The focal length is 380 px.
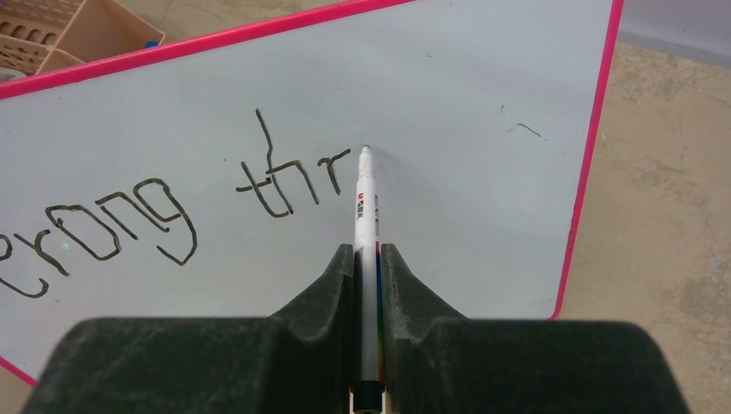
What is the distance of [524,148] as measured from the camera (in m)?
0.226

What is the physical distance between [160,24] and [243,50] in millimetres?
440

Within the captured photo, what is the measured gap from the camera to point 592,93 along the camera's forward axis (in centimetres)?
21.1

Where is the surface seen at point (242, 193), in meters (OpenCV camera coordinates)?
(-0.074, -0.011, 0.212)

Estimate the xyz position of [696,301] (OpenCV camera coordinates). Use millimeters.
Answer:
(328, 89, 374)

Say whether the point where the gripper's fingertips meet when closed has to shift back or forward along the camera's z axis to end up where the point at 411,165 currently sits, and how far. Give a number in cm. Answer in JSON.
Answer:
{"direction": "forward", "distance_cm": 7.0}

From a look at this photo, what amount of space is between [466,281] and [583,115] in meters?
0.140

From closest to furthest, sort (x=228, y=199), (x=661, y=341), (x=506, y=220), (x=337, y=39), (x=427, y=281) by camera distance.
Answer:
(x=337, y=39), (x=228, y=199), (x=506, y=220), (x=427, y=281), (x=661, y=341)

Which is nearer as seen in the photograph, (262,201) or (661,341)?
(262,201)

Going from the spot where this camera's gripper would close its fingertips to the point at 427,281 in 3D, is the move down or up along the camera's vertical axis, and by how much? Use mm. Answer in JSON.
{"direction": "down", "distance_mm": 36}

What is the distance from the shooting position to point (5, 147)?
0.177 m

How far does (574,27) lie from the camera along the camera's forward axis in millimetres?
188

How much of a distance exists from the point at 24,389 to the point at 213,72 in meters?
0.411

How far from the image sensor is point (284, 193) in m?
0.217

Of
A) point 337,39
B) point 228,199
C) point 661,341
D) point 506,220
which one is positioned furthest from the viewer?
point 661,341

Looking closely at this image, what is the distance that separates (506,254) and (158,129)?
9.37 inches

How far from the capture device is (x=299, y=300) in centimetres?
8.9

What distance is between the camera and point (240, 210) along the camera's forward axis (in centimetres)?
21.9

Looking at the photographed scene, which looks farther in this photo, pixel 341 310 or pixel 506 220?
pixel 506 220

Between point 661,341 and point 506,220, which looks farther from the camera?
point 661,341

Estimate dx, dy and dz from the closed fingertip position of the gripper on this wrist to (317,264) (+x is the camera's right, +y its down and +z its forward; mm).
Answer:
(-35, 19, 102)

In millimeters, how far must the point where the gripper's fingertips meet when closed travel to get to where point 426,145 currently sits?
90

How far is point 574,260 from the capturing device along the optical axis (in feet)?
1.278

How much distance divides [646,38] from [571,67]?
388 mm

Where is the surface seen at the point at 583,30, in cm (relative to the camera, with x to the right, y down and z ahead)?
(10.8, -9.4, 19.0)

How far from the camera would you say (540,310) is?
333mm

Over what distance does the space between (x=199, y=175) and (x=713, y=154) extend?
52.8 cm
